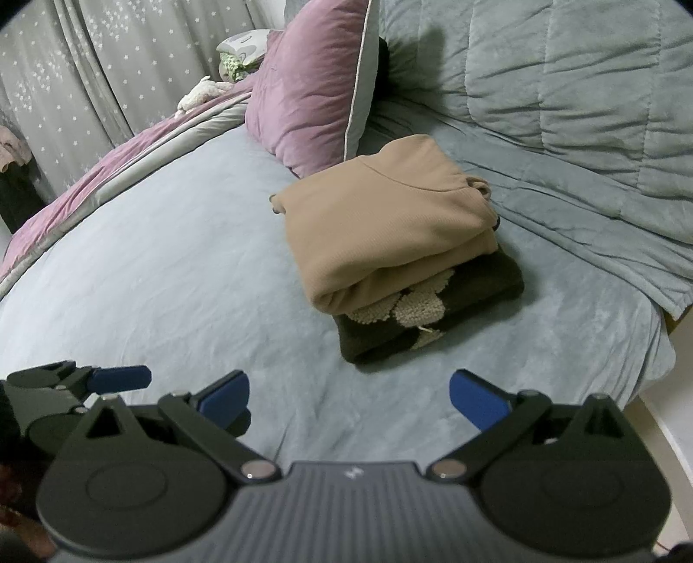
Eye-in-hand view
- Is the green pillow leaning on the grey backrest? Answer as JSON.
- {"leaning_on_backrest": true, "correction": "the pillow is pink, not green"}
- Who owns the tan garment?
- Can't tell from the photo.
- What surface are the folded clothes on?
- They are on a bed or couch with a soft grey cover.
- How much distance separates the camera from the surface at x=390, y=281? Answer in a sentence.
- The depth is 258 mm.
